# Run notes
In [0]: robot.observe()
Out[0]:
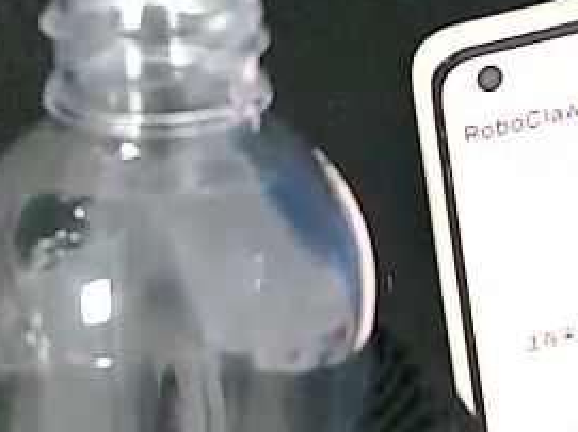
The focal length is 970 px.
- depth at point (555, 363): 211 mm.
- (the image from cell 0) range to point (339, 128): 194 mm.
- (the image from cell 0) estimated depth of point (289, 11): 186 mm.
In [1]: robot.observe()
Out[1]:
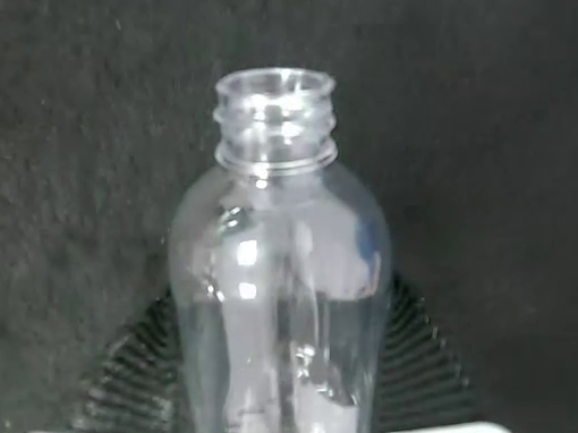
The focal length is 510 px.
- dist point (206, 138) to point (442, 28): 76 mm.
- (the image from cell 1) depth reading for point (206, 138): 151 mm.
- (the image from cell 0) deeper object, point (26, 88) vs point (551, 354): Point (551, 354).
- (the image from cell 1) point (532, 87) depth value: 154 mm.
